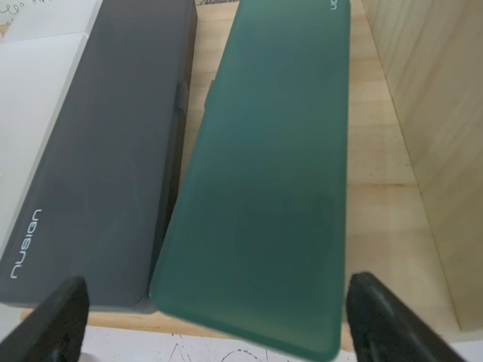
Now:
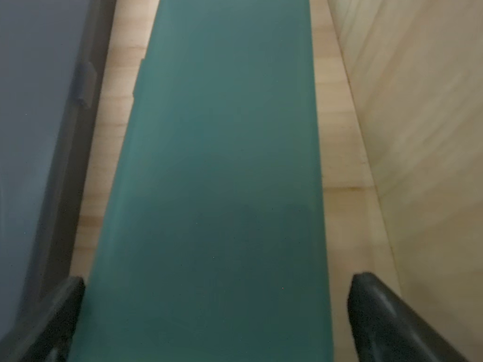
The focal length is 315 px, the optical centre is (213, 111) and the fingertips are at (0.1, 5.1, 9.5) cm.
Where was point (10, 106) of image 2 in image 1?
[130, 112]
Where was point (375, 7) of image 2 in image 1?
[412, 42]
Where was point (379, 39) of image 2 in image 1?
[416, 66]
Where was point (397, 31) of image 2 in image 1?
[429, 58]
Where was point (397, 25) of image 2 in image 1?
[429, 53]
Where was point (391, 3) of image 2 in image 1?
[424, 37]
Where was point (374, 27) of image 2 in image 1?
[411, 57]
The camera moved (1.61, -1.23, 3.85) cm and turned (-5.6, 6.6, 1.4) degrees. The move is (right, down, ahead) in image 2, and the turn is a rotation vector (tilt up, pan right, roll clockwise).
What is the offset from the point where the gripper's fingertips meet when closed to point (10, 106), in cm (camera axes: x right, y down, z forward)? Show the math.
Match in image 1: (130, 112)
Lens distortion: small
Corrected for the turn = (130, 112) rotated by (5.6, -6.6, -1.4) degrees = (89, 83)
Shift in x = 89 − 10 = 79 px
Pixels from centre = 89 − 213 = -124 px
Depth = (focal length × move right − pixels from centre × move ahead) / shift = (315 × 1.61 − (-124) × 3.85) / 79 = (507.15 − (-477.4)) / 79 = 984.55 / 79 = 12.5 cm
Right of the camera = (x − centre x) × depth / focal length = (10 − 213) × 12.5 / 315 = -8.1 cm
Down from the camera = (y − centre y) × depth / focal length = (106 − 111) × 12.5 / 315 = -0.2 cm
Offset = (right, down, depth) − fingertips = (-8.1, -0.2, 12.5) − (0.1, 5.1, 9.5) = (-8.2, -5.3, 3.0) cm
Between the fingers? no
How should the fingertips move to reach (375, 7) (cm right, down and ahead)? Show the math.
Match in image 1: (412, 42)
Lens distortion: small
Corrected for the turn = (412, 42) rotated by (5.6, -6.6, -1.4) degrees = (367, 10)
Shift in x = 367 − 375 = -8 px, too small to triangulate
Estimated depth ≈ 11.5 cm
Right of the camera ≈ 5.9 cm
Down from the camera ≈ -3.6 cm
Offset = (right, down, depth) − fingertips = (5.9, -3.6, 11.5) − (0.1, 5.1, 9.5) = (5.8, -8.7, 2.0) cm
Between the fingers? no
